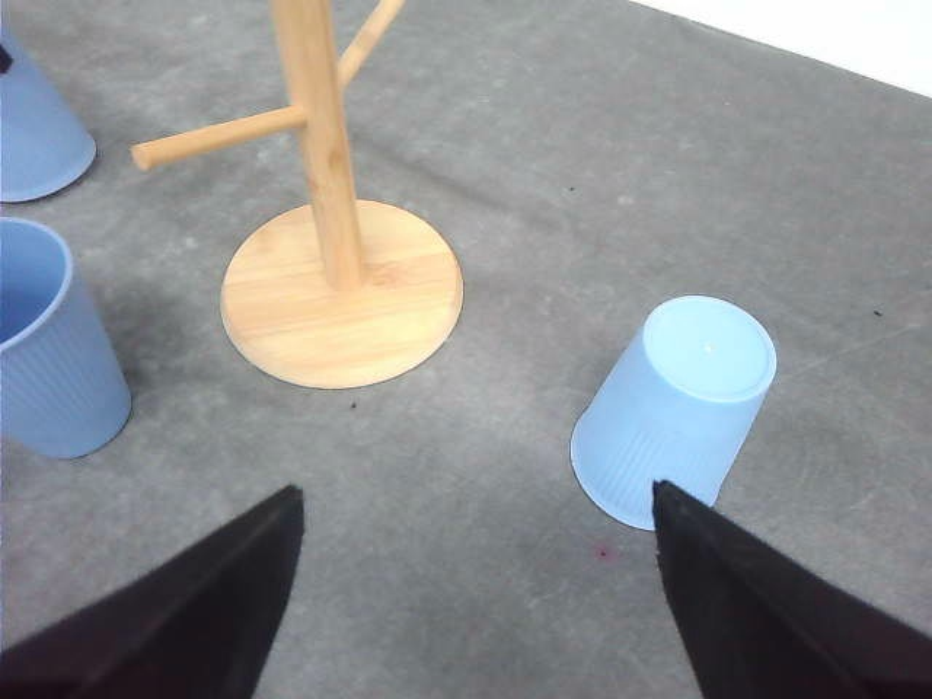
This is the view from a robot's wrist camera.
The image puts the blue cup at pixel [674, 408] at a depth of 27.9 cm.
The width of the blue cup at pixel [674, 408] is 6.7 cm.
